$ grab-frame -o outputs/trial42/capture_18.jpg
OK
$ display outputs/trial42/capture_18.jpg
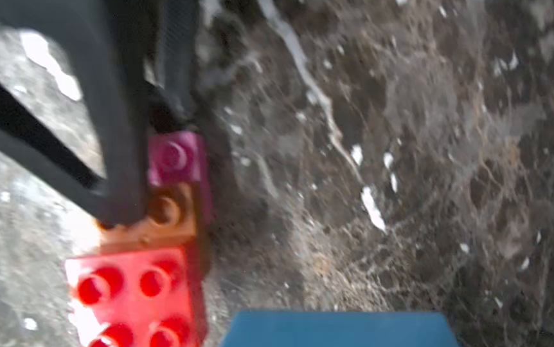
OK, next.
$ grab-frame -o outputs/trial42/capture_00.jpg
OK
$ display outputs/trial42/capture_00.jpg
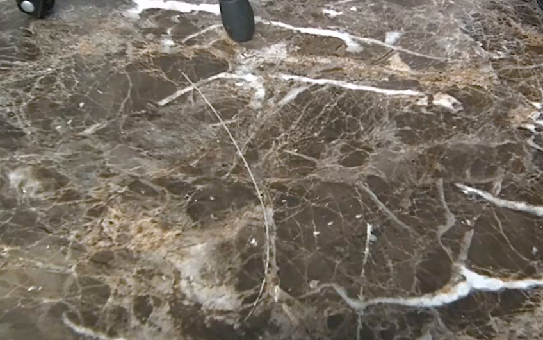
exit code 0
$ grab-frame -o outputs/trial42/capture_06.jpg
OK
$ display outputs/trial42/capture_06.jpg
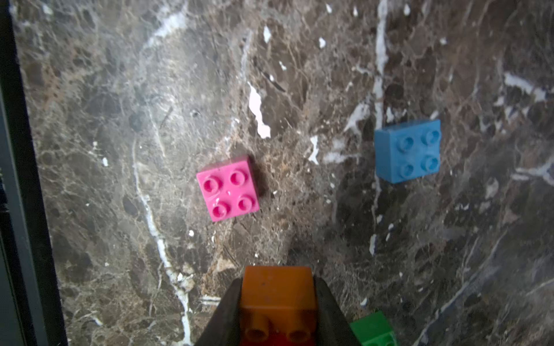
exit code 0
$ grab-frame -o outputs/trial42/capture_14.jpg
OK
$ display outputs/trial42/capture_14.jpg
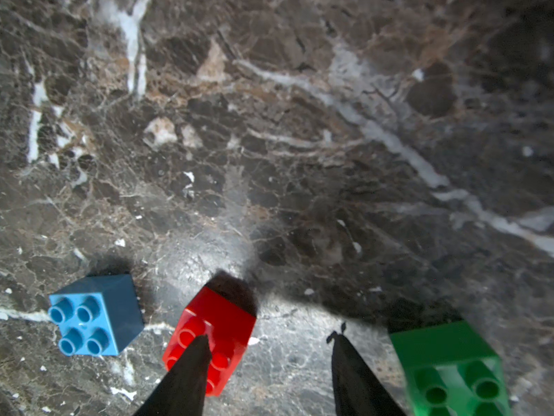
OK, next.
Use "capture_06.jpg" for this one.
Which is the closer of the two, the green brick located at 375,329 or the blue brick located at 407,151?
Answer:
the blue brick
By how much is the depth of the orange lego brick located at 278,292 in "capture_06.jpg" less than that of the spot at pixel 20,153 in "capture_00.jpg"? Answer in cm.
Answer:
11.9 centimetres
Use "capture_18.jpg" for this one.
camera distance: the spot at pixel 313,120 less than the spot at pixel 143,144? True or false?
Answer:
false
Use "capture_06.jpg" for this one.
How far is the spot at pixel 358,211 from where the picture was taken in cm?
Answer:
around 15.4 centimetres
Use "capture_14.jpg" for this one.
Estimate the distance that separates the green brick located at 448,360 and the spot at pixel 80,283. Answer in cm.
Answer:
around 17.0 centimetres
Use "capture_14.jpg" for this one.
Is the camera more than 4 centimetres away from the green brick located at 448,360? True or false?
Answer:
true
